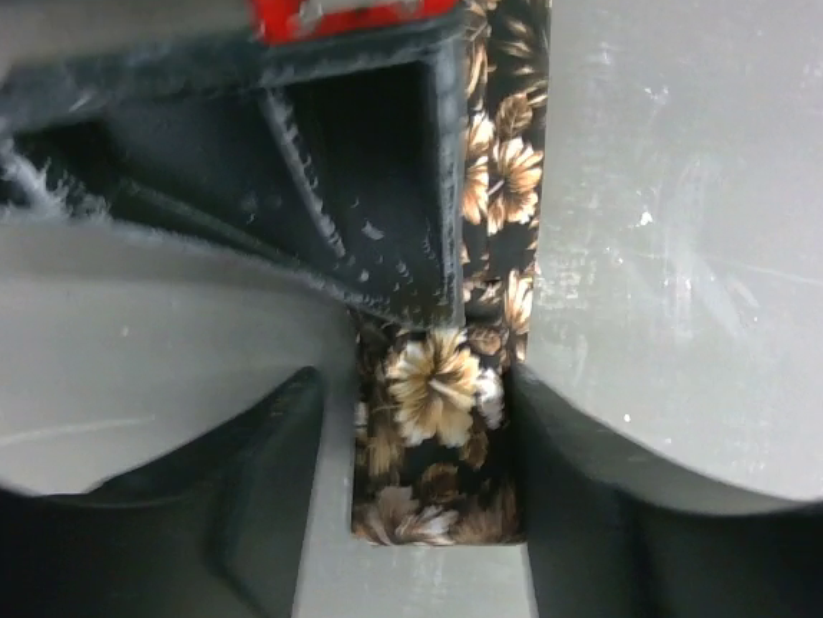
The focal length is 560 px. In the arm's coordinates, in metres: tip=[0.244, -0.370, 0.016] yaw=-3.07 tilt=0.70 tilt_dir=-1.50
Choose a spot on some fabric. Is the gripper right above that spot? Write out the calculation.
Fabric: pixel (435, 483)
Spot straight below the gripper: (412, 378)
Error right in the picture ≈ 0.006 m
Error up in the picture ≈ -0.018 m
Picture right, in the arm's axes = (cos(yaw), sin(yaw)) = (cos(-3.07), sin(-3.07)) = (-0.997, -0.072)
Picture up, in the arm's axes = (-sin(yaw), cos(yaw)) = (0.072, -0.997)
Move = error right · picture right + error up · picture up = 0.006 · (-0.997, -0.072) + (-0.018) · (0.072, -0.997) = (-0.007, 0.018) m
New position = tip + move = (0.244, -0.370) + (-0.007, 0.018) = (0.237, -0.352) m
Distance to move = √((-0.007)² + 0.018²) = 0.019 m
Lined up (within 0.02 m)? 0.019 < 0.02, so yes
